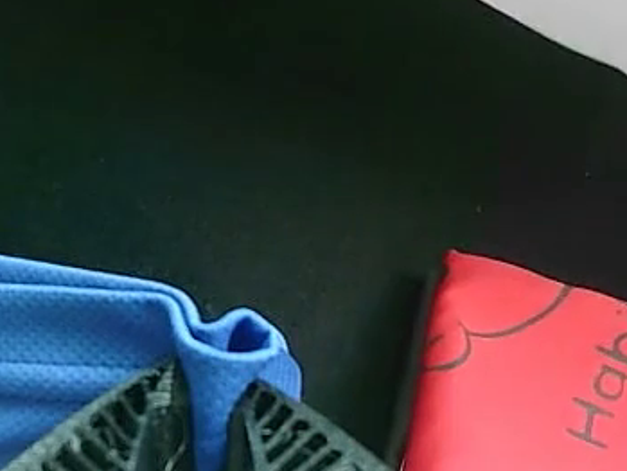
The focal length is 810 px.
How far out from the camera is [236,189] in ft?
1.18

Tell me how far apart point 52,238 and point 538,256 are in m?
0.22

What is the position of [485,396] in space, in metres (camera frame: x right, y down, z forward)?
(0.065, 0.061, 0.317)

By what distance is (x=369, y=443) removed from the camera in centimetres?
34.1

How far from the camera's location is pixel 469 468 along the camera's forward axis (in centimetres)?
30.0

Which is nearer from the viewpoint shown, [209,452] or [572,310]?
[209,452]

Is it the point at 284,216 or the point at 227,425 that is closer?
the point at 227,425

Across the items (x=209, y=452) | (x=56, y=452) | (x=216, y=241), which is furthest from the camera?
(x=216, y=241)

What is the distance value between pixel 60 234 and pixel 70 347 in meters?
0.20

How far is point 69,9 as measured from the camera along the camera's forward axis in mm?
363

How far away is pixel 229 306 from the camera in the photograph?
0.34 m

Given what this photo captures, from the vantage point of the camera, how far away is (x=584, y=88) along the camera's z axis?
16.80 inches

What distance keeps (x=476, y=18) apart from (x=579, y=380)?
0.620ft

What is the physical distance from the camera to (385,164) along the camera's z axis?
38.2 centimetres

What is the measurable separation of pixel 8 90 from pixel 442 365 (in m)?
0.21

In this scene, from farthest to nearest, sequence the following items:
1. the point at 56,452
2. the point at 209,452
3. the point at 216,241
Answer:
the point at 216,241
the point at 209,452
the point at 56,452

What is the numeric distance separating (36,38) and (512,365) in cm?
24.4

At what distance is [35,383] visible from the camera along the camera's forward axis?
13.6 centimetres

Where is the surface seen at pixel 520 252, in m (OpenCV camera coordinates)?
(0.094, 0.008, 0.387)

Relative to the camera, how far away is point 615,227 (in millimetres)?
405

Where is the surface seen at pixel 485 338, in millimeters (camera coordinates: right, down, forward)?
(68, 41, 332)

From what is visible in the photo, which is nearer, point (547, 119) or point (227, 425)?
point (227, 425)
